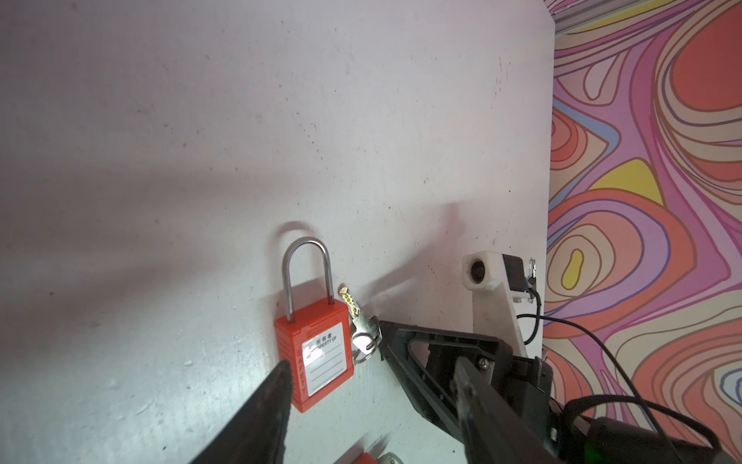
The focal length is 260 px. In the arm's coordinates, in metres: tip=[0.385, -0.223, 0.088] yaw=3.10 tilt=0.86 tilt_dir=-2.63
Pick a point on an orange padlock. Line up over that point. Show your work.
Orange padlock: at (317, 358)
Spot straight below the gripper: (290, 327)
Offset right in the picture ≈ 0.014 m
Offset up in the picture ≈ -0.019 m
Picture right, in the arm's axes = (cos(yaw), sin(yaw)) = (cos(3.10), sin(3.10)) = (-0.999, 0.042)
Picture up, in the arm's axes = (-sin(yaw), cos(yaw)) = (-0.042, -0.999)
Move = offset right · picture right + offset up · picture up = 0.014 · (-0.999, 0.042) + (-0.019) · (-0.042, -0.999) = (-0.013, 0.020) m
Goal = tip + move = (0.385, -0.223) + (-0.013, 0.020) = (0.372, -0.203) m
Length of the move = √((-0.013)² + 0.020²) = 0.024 m
Already lined up (within 0.02 m)? 0.024 ≥ 0.02, so no
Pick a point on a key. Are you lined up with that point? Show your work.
Key: at (355, 315)
Spot straight below the gripper: (290, 327)
Offset right in the picture ≈ 0.059 m
Offset up in the picture ≈ -0.014 m, ignoring height (the point only appears above the landing spot because of the viewpoint)
Picture right, in the arm's axes = (cos(yaw), sin(yaw)) = (cos(3.10), sin(3.10)) = (-0.999, 0.042)
Picture up, in the arm's axes = (-sin(yaw), cos(yaw)) = (-0.042, -0.999)
Move = offset right · picture right + offset up · picture up = 0.059 · (-0.999, 0.042) + (-0.014) · (-0.042, -0.999) = (-0.058, 0.016) m
Goal = tip + move = (0.385, -0.223) + (-0.058, 0.016) = (0.327, -0.207) m
Length of the move = √((-0.058)² + 0.016²) = 0.060 m
Lined up (within 0.02 m)? 0.060 ≥ 0.02, so no
